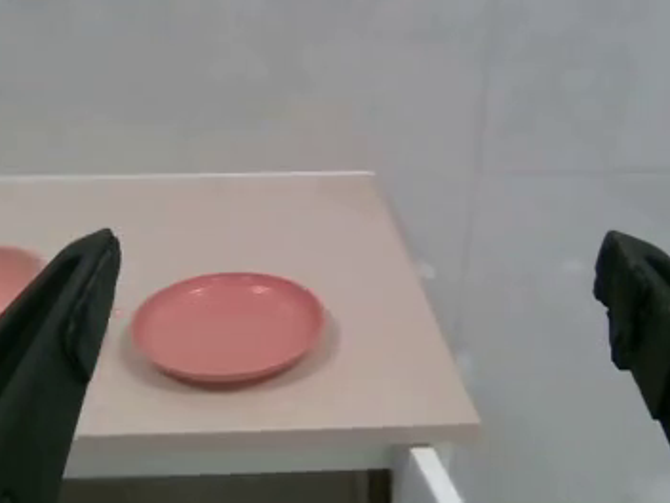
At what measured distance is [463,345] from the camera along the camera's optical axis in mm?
1158

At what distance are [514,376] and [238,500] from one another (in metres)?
0.634

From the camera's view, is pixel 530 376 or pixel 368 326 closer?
pixel 368 326

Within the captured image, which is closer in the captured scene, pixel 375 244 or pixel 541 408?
pixel 375 244

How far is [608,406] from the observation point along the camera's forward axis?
1259 mm

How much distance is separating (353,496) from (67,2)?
765 millimetres

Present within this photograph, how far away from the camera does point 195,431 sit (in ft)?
1.413

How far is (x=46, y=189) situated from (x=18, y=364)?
86.0 cm

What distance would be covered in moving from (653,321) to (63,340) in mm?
97

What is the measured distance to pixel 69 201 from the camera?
0.815 meters

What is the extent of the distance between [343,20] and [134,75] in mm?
310

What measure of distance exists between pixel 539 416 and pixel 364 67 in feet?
2.607

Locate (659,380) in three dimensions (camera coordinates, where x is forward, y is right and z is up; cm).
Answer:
(10.2, 5.3, -2.1)

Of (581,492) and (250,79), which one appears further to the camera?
(581,492)

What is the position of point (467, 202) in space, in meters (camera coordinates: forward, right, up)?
(1.018, 0.214, 0.079)

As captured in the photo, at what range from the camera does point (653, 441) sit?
130.7 centimetres

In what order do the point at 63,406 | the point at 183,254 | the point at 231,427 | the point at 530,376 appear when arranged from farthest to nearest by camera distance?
the point at 530,376 > the point at 183,254 > the point at 231,427 > the point at 63,406

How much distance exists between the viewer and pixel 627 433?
1300 millimetres

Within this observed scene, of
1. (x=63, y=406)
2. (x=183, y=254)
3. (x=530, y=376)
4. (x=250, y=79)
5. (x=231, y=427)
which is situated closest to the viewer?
(x=63, y=406)

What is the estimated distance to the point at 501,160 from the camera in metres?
0.987

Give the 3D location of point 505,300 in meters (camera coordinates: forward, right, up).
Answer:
(1.117, 0.304, -0.088)

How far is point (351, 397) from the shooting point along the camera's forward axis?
1.520ft

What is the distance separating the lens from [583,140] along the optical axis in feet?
3.214
